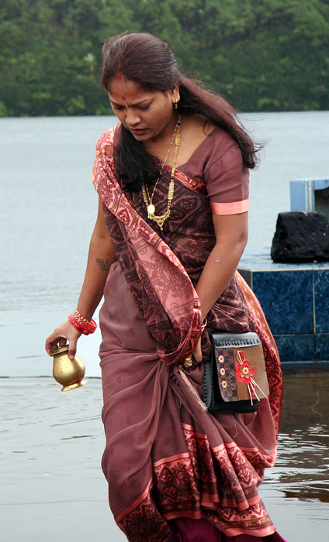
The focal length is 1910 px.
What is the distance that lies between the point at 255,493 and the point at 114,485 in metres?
0.44

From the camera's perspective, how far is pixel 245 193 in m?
5.70

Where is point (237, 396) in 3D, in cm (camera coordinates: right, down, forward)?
(23, 39, 587)

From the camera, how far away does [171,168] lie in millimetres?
5764

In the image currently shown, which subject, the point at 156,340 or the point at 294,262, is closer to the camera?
the point at 156,340

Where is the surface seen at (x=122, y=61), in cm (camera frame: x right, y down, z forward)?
(-12, -61, 553)

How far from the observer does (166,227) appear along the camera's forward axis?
5.81 metres

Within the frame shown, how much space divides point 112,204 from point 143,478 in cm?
86

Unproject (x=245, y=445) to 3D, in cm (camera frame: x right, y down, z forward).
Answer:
(25, 54, 594)

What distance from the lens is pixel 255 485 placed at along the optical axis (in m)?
5.81

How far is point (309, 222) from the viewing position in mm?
12443

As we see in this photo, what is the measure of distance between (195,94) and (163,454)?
43.0 inches

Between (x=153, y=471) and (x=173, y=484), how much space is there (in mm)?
73

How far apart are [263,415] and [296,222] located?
6.16 m

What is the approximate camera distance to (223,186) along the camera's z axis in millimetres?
5634

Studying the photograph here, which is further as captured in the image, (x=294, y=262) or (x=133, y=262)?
(x=294, y=262)

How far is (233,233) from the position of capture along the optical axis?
571 cm

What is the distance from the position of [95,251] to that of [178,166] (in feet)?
2.22

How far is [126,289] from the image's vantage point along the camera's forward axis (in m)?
6.04

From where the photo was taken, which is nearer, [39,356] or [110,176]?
[110,176]

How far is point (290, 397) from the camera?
10393mm
